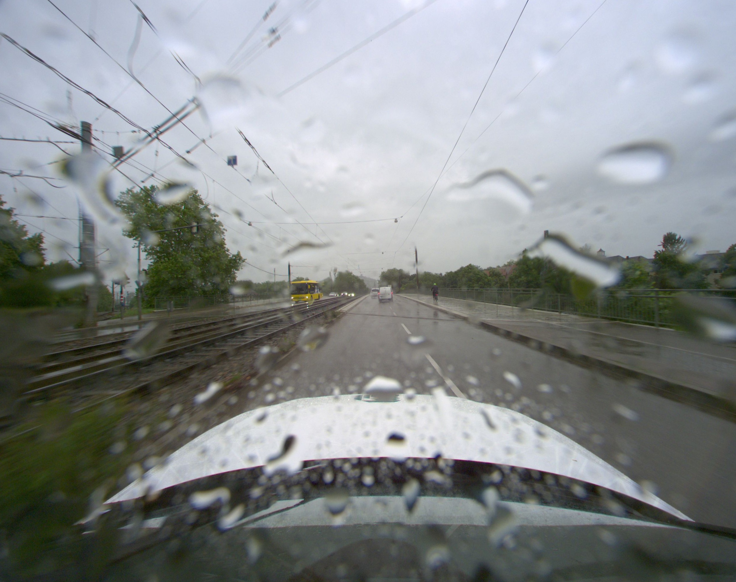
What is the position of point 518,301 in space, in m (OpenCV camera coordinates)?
(9.31, 0.77, 17.62)

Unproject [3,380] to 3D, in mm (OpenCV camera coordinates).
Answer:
(-6547, 1602, 4883)

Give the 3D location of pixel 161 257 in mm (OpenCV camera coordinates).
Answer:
(-23421, -3483, 30535)

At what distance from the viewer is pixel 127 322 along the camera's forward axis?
16.0 meters

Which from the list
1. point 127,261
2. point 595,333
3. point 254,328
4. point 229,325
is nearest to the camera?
point 595,333

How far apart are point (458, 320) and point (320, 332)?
23.7 feet

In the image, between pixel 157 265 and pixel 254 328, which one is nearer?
pixel 254 328

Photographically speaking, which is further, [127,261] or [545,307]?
[127,261]

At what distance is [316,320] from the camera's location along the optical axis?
14.3m

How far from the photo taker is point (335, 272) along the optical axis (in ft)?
217

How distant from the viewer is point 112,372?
5.22 metres

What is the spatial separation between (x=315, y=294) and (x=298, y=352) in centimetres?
3769

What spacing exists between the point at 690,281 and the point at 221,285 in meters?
84.7

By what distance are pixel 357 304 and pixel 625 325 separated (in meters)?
21.6

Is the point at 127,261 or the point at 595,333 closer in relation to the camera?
the point at 595,333

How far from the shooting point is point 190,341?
8393mm

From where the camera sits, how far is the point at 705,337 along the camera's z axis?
24.8ft

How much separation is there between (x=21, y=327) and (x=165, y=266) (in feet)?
36.1

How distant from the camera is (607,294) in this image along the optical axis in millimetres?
10652

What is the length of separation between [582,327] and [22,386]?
13649 millimetres

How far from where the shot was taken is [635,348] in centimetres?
622

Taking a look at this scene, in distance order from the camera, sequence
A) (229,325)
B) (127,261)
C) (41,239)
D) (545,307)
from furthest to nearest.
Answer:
(41,239) → (127,261) → (545,307) → (229,325)

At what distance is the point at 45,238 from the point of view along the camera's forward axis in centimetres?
3237
